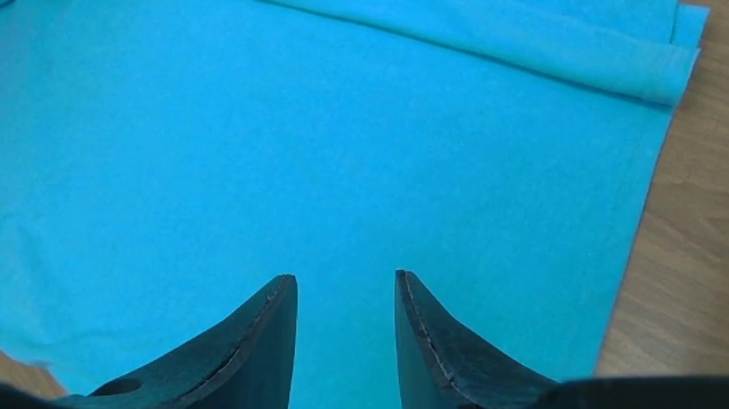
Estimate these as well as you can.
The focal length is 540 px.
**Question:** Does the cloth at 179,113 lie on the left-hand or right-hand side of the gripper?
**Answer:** Left

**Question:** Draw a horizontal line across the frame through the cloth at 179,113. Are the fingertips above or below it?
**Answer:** Below

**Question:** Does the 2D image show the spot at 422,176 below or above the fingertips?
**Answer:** Above

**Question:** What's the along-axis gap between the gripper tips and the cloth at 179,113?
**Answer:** 209 mm

